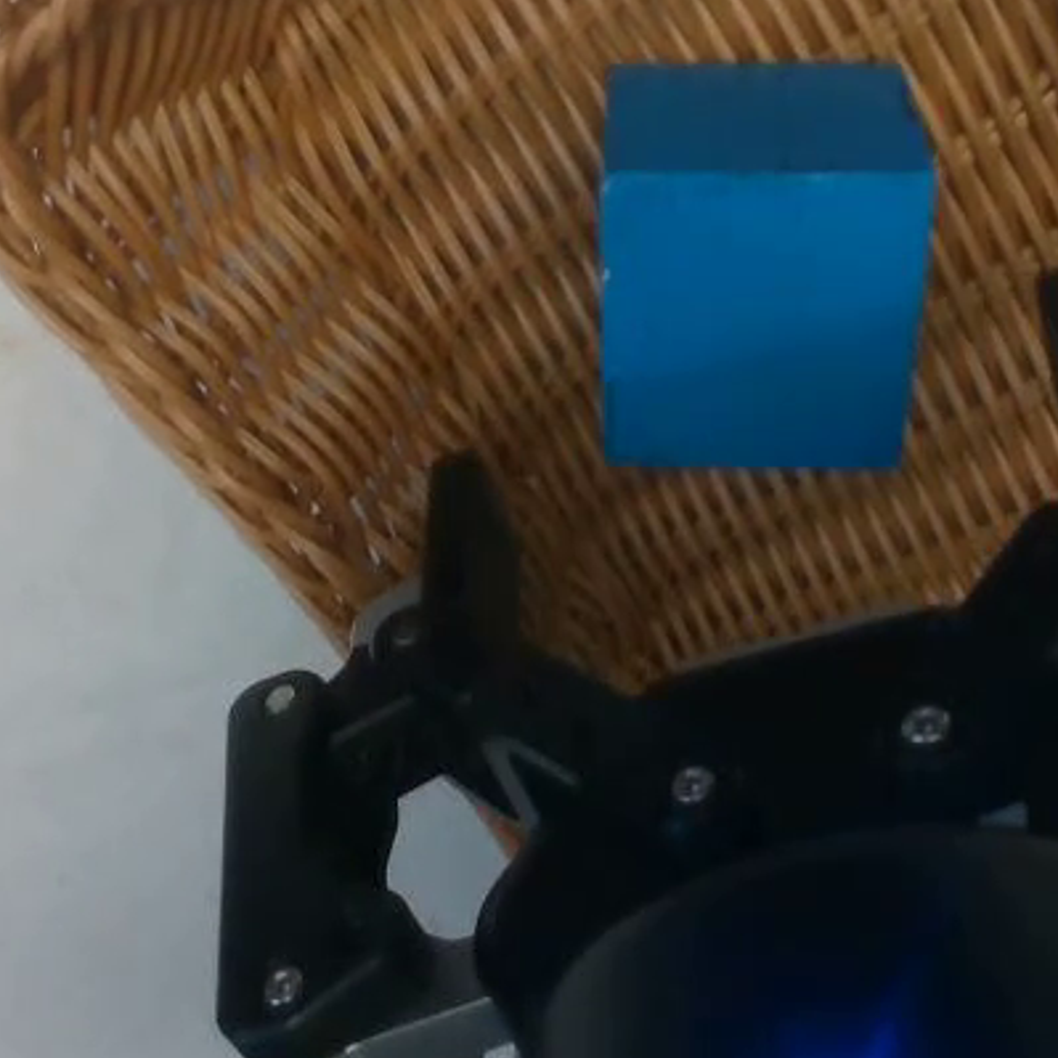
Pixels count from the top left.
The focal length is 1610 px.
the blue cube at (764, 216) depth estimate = 0.239m
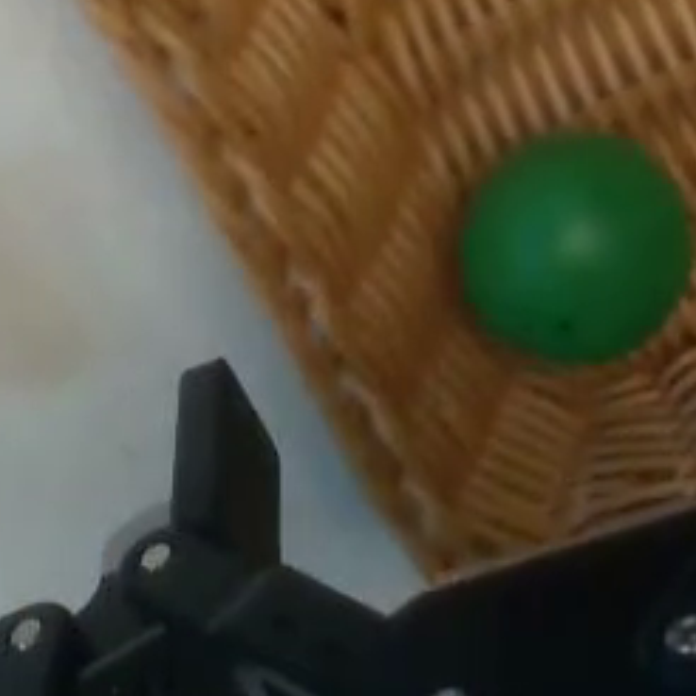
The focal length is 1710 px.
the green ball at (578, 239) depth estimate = 0.320m
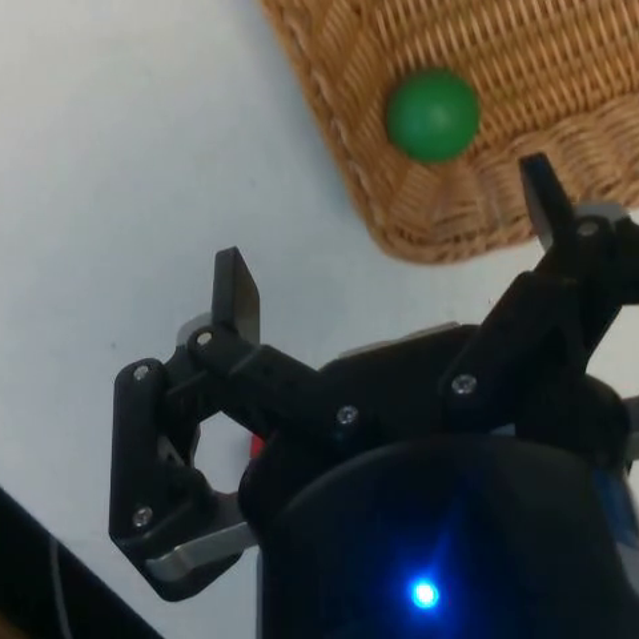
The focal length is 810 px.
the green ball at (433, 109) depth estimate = 0.378m
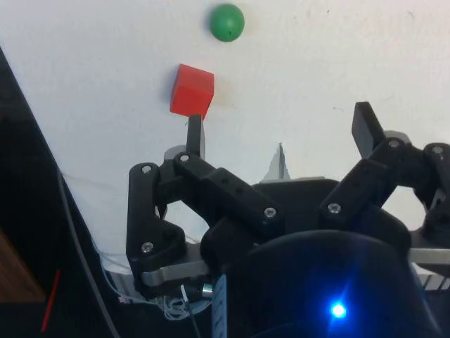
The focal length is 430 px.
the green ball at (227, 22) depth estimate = 0.513m
